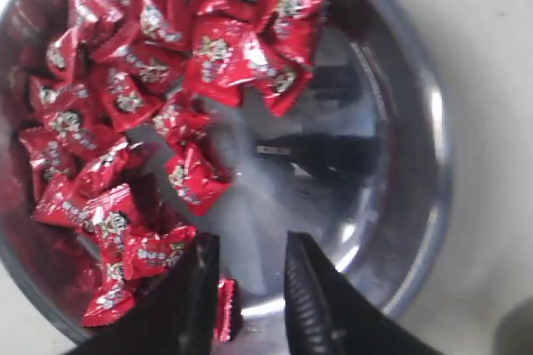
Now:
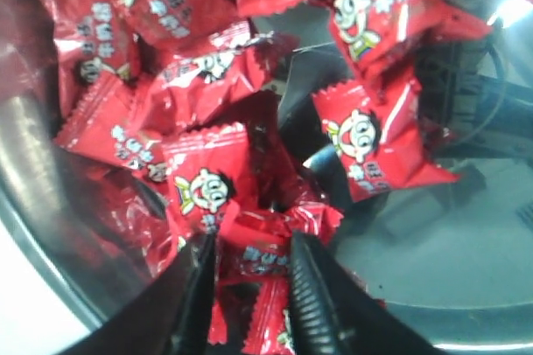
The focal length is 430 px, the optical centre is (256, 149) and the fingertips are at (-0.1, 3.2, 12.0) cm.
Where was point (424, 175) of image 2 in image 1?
[210, 184]
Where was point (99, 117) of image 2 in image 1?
[55, 198]
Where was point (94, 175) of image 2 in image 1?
[59, 244]
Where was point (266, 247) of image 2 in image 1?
[150, 248]
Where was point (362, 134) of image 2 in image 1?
[179, 173]
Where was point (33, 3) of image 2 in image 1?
[19, 148]
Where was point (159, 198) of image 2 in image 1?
[95, 248]
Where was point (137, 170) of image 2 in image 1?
[78, 226]
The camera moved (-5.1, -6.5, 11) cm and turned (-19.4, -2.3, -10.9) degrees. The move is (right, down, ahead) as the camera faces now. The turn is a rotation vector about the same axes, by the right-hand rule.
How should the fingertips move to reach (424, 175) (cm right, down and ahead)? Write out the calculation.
In image 1: (210, 184)
Lens distortion: small
With the camera's turn undone = (210, 184) rotated by (19.4, 2.3, 10.9) degrees = (234, 29)
Shift in x = 234 - 424 = -190 px
Pixels from centre = 234 - 256 = -22 px
Depth = (focal length * move right - pixels from centre * move ahead) / shift = (430 * (-5.1) - (-22) * 11) / (-190) = (-2193 - (-242)) / (-190) = -1951 / (-190) = 10.3 cm
Right of the camera = (x - centre x) * depth / focal length = (424 - 256) * 10.3 / 430 = 4.0 cm
Down from the camera = (y - centre y) * depth / focal length = (175 - 149) * 10.3 / 430 = 0.6 cm
From the fingertips = (right, down, depth) - fingertips = (4.0, 0.6, 10.3) - (-0.1, 3.2, 12.0) = (4.1, -2.6, -1.7) cm
Between the fingers? no
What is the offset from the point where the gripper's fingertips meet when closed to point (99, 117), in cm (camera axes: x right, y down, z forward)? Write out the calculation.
In image 1: (55, 198)
Lens distortion: small
With the camera's turn undone = (55, 198) rotated by (19.4, 2.3, 10.9) degrees = (78, 13)
Shift in y = 13 - 117 = -104 px
Pixels from centre = 13 - 149 = -136 px
Depth = (focal length * move down - pixels from centre * move ahead) / shift = (430 * (-6.5) - (-136) * 11) / (-104) = (-2795 - (-1496)) / (-104) = -1299 / (-104) = 12.5 cm
Right of the camera = (x - centre x) * depth / focal length = (99 - 256) * 12.5 / 430 = -4.6 cm
Down from the camera = (y - centre y) * depth / focal length = (117 - 149) * 12.5 / 430 = -0.9 cm
From the fingertips = (right, down, depth) - fingertips = (-4.6, -0.9, 12.5) - (-0.1, 3.2, 12.0) = (-4.5, -4.1, 0.5) cm
Between the fingers? no
